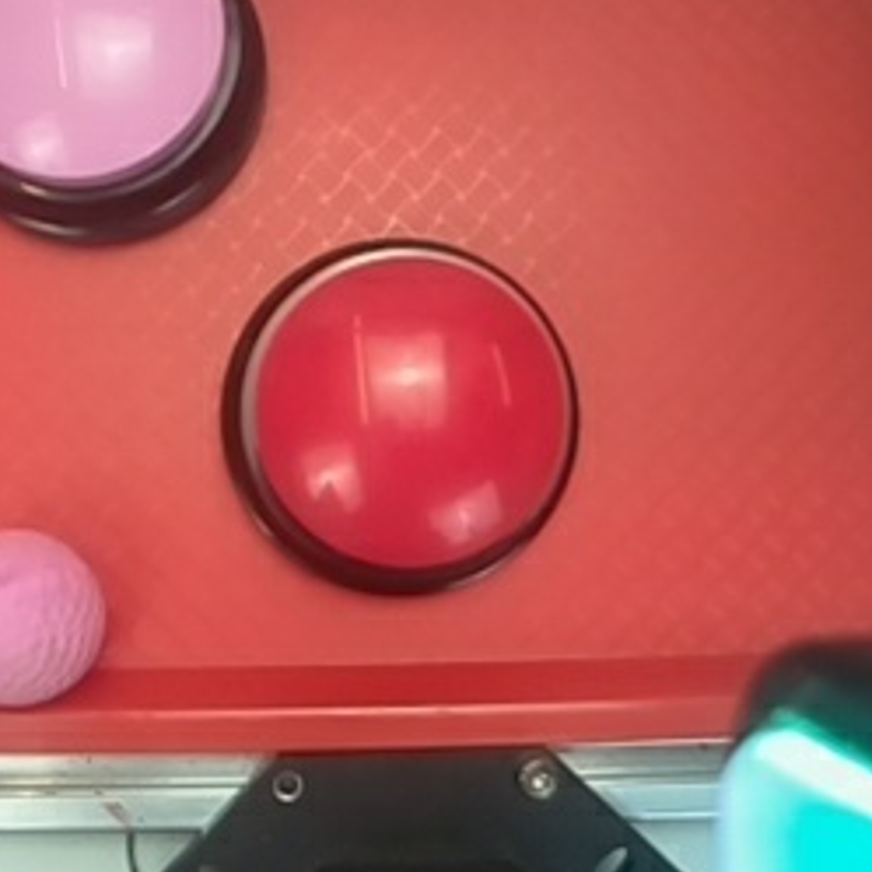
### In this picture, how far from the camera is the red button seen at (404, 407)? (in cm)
The depth is 25.9 centimeters.

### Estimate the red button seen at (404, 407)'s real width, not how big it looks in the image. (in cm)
8.0 centimeters wide.

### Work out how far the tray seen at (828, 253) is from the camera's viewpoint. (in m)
0.300 meters from the camera.

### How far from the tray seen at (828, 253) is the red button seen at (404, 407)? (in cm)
Best guess: 12.8 centimeters.

